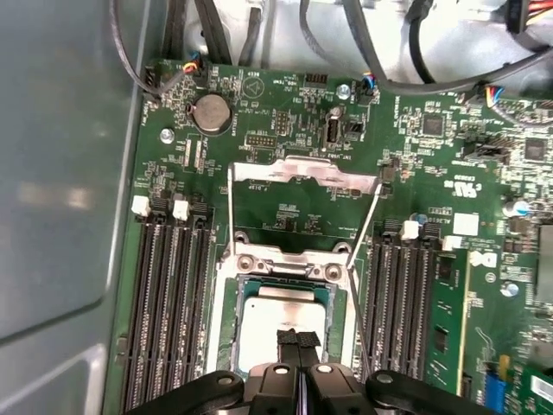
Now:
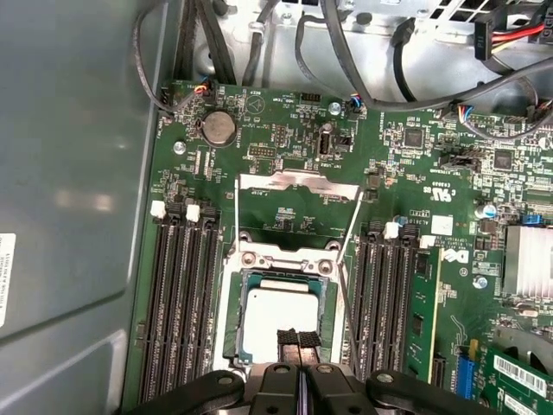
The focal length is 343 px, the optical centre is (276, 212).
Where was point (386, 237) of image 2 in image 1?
[404, 238]
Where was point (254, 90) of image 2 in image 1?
[252, 71]
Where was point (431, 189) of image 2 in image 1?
[453, 183]
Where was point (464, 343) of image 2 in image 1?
[492, 359]
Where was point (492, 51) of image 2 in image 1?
[528, 22]
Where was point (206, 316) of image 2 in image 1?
[197, 329]
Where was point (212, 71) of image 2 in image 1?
[205, 51]
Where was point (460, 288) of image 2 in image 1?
[487, 296]
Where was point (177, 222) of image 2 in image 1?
[163, 221]
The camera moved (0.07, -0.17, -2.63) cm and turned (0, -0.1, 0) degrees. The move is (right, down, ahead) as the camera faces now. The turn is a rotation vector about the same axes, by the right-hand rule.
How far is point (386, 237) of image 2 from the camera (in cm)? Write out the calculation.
Match in image 1: (404, 238)
Lens distortion: small
Without the rotation = (404, 238) rotated by (0, 0.1, 0) degrees = (405, 238)
Parallax in x = 405 - 386 = 19 px
Pixels from centre = 405 - 276 = 129 px
Depth = (focal length * move right - pixels from centre * move ahead) / parallax = (343 * 0.07 - 129 * (-2.63)) / 19 = (24.01 - (-339.27)) / 19 = 363.28 / 19 = 19.1 cm
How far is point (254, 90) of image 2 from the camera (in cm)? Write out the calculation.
Match in image 1: (252, 71)
Lens distortion: small
Without the rotation = (252, 71) rotated by (0, 0.1, 0) degrees = (253, 71)
Parallax in y = 71 - 90 = -19 px
Pixels from centre = 71 - 212 = -141 px
Depth = (focal length * move down - pixels from centre * move ahead) / parallax = (343 * (-0.17) - (-141) * (-2.63)) / (-19) = (-58.31 - 370.83) / (-19) = -429.14 / (-19) = 22.6 cm
